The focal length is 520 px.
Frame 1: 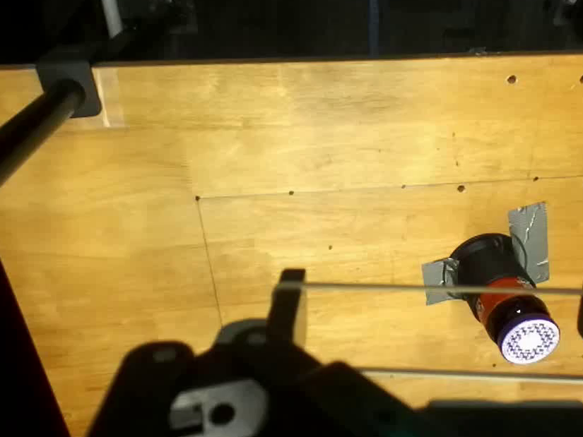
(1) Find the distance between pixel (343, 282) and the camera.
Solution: around 25.7in
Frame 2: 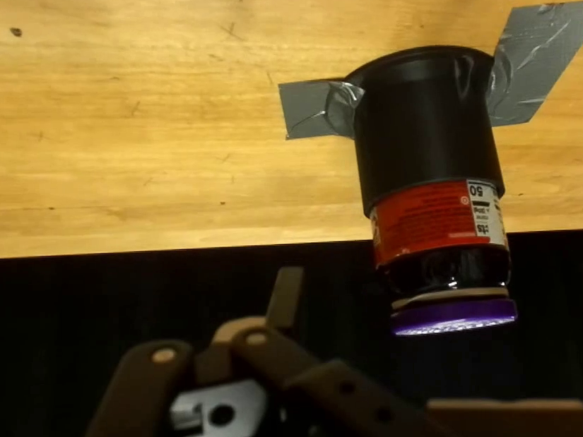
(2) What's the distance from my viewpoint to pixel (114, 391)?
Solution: around 4.0in
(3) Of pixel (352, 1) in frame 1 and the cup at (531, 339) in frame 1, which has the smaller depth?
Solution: the cup at (531, 339) in frame 1
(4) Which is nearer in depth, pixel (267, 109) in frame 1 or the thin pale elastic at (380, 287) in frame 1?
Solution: pixel (267, 109) in frame 1
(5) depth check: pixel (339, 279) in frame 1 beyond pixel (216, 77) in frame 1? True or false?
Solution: true
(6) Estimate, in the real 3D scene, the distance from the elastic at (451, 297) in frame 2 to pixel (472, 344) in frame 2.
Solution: around 19.5in
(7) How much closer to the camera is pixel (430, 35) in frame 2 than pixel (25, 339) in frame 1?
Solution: 17.0in
